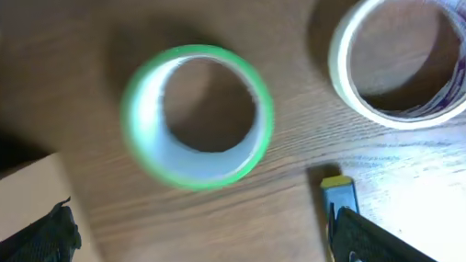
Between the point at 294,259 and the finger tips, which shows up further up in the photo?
The finger tips

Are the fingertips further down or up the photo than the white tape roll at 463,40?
Down

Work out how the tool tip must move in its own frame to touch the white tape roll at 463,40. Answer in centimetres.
Right 17.1 cm, then up 3.3 cm, then forward 12.7 cm

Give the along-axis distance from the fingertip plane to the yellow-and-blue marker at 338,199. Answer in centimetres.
About 10.2 cm

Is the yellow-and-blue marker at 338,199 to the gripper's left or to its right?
Right

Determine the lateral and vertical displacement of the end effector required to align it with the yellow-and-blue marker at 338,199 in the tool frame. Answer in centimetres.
Right 9.8 cm, then down 7.8 cm

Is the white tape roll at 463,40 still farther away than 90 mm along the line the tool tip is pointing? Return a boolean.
True

